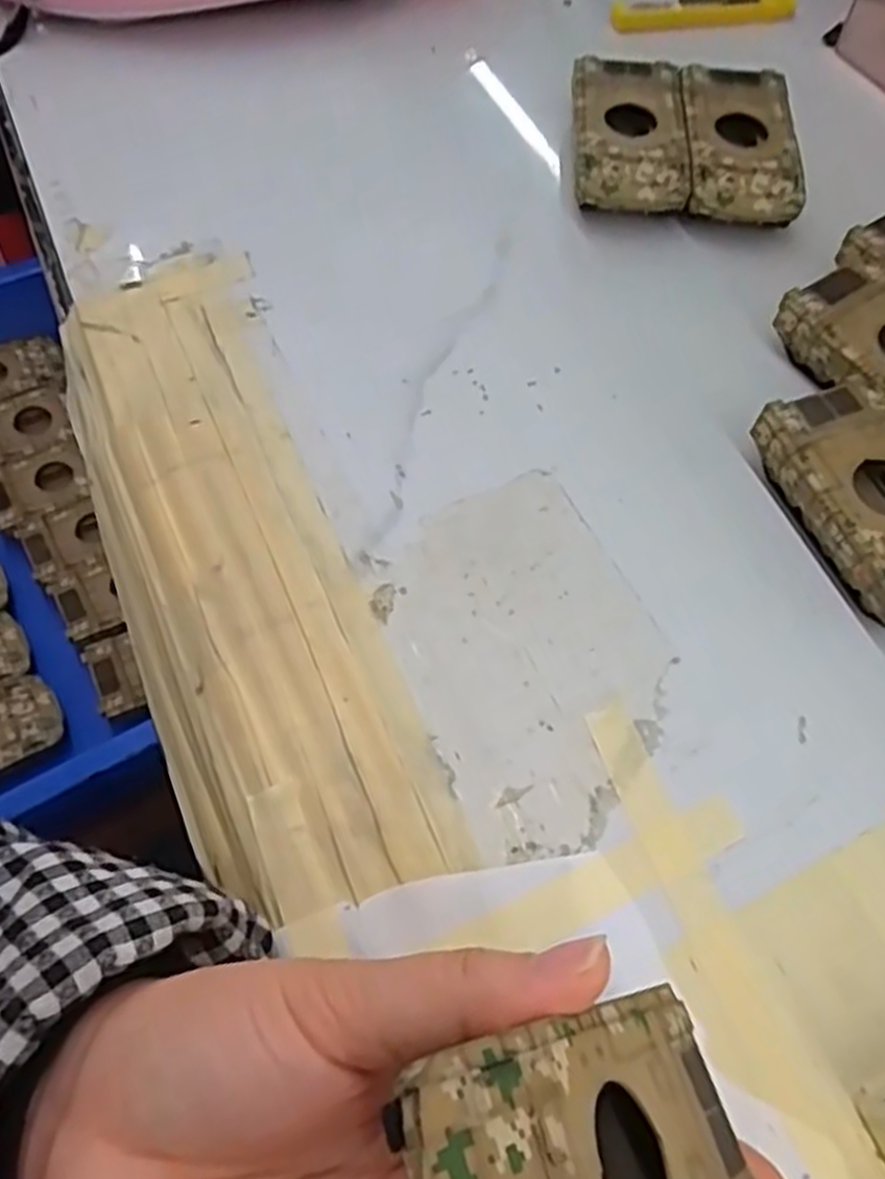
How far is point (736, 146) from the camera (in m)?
0.38
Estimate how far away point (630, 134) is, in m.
0.38
